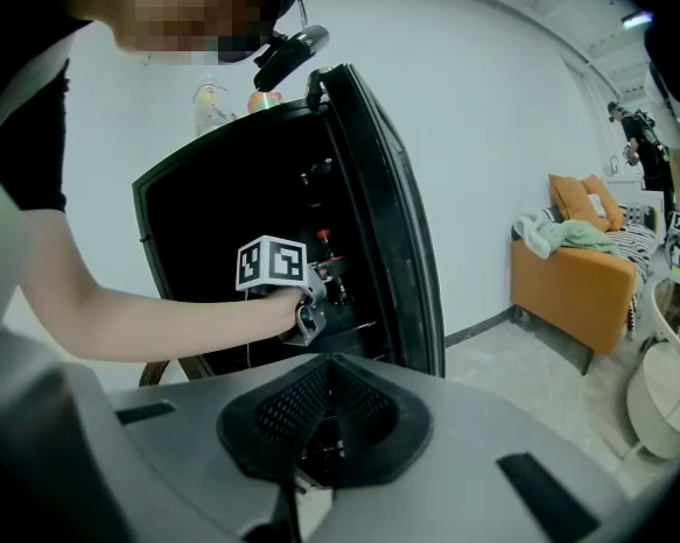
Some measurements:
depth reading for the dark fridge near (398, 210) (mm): 185
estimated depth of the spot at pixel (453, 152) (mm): 632
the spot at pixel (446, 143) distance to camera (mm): 622
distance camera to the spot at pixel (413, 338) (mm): 221
